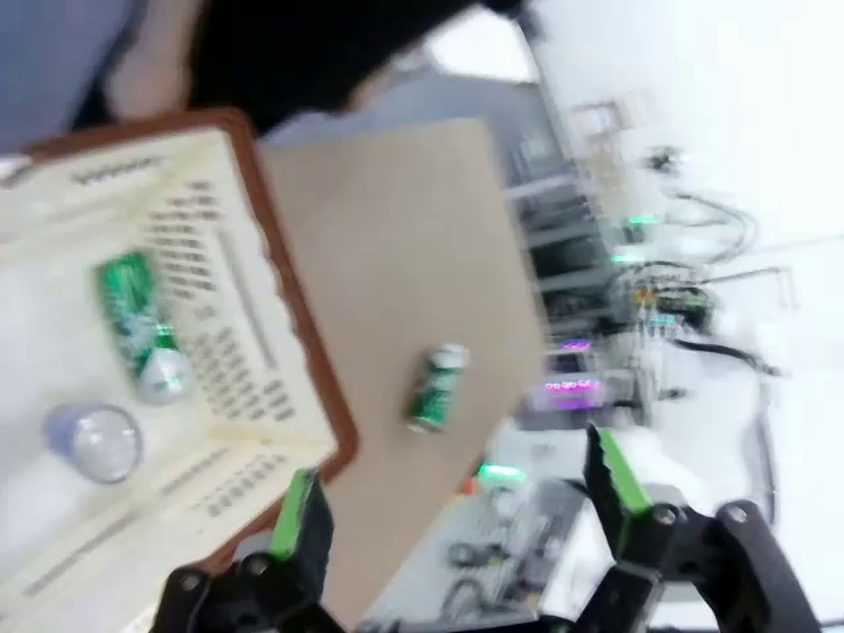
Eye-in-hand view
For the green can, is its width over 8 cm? no
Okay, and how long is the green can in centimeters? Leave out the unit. 13.7
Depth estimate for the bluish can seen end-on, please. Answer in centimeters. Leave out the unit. 23.6
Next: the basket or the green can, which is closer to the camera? basket
